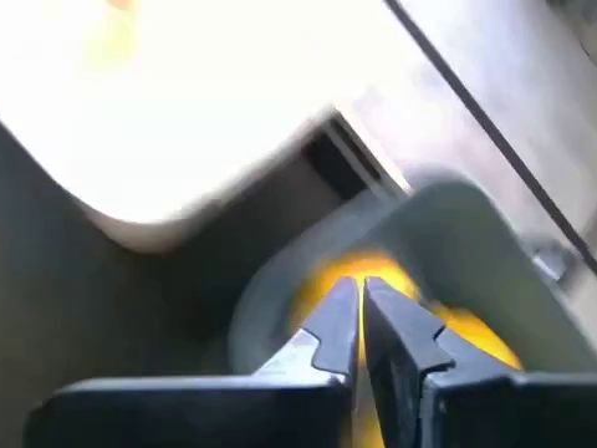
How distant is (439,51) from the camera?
5.210 ft

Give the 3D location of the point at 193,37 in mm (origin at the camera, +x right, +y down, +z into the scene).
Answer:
(-58, -104, 228)

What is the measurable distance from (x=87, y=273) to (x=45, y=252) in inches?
0.81

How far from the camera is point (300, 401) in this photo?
34 mm

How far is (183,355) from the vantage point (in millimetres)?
202

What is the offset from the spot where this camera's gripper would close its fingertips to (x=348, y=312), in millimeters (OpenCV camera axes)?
(-9, -1, -29)

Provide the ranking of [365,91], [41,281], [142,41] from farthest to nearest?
1. [365,91]
2. [142,41]
3. [41,281]

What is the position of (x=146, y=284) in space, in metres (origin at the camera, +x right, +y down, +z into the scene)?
(-0.075, 0.030, 0.205)

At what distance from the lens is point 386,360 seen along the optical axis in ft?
0.256

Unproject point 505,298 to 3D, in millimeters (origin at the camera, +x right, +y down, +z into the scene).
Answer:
(112, 40, 208)

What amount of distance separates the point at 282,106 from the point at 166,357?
0.469ft

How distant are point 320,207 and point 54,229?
0.460 feet

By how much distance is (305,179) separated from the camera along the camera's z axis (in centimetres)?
25.3

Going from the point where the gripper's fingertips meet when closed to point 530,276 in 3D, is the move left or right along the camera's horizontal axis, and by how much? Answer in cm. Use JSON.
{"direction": "right", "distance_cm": 9.8}

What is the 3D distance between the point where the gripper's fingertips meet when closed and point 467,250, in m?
0.126

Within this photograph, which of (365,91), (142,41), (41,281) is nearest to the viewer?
(41,281)

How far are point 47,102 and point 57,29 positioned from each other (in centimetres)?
4.2

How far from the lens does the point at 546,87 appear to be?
179.2cm

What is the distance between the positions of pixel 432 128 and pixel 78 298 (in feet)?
4.718

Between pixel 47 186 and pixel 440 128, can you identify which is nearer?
pixel 47 186

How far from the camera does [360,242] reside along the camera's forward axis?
0.183 m

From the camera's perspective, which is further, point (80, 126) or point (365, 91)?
point (365, 91)

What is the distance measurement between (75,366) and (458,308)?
0.201 meters

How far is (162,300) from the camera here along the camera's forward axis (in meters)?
0.206

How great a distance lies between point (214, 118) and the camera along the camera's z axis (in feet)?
0.728

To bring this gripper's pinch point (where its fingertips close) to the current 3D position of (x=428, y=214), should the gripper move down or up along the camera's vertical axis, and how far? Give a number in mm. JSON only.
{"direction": "up", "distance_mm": 23}
